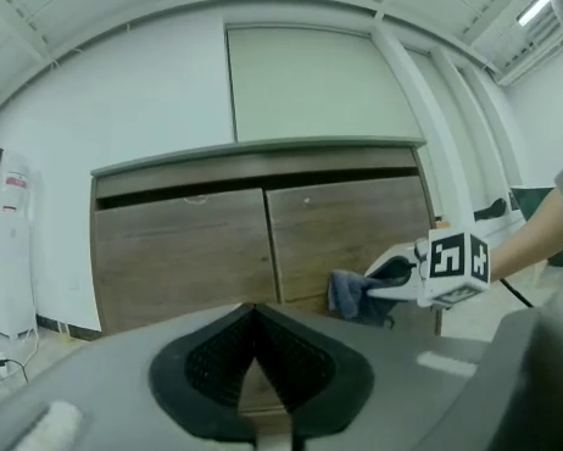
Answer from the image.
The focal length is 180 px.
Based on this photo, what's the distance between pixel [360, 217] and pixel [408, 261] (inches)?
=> Around 4.6 in.
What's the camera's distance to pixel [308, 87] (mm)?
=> Depth: 1138 mm.
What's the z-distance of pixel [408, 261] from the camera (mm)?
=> Maybe 277 mm.
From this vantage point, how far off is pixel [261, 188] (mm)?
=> Looks like 331 mm.
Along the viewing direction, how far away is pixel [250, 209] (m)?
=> 0.321 m or so.
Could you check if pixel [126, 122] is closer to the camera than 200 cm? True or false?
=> True.
